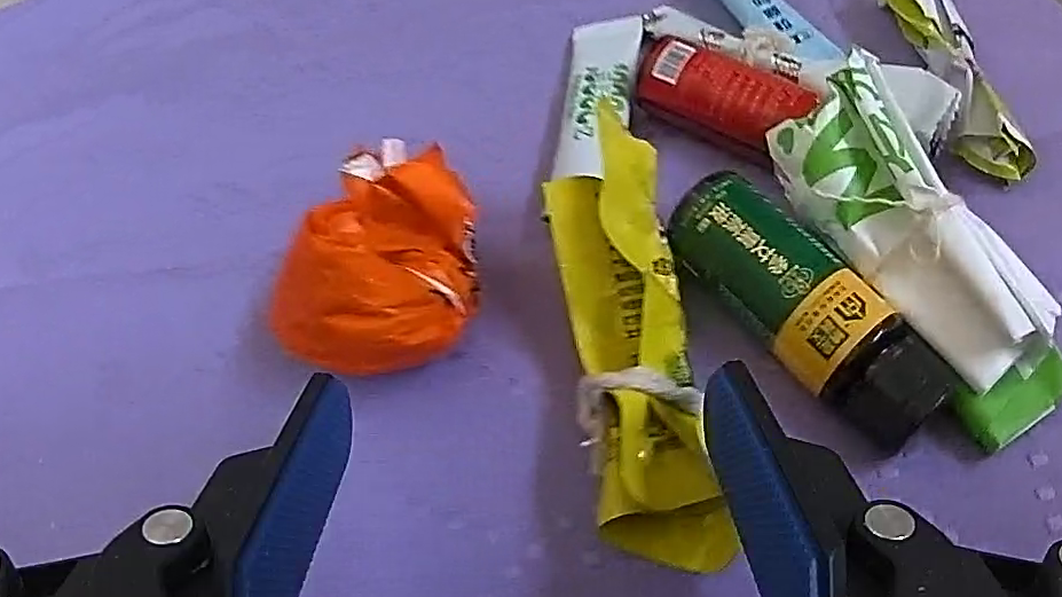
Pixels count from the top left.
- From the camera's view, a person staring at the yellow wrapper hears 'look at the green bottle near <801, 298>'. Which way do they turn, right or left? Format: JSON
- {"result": "right"}
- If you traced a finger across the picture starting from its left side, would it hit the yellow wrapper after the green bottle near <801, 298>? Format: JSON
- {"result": "no"}
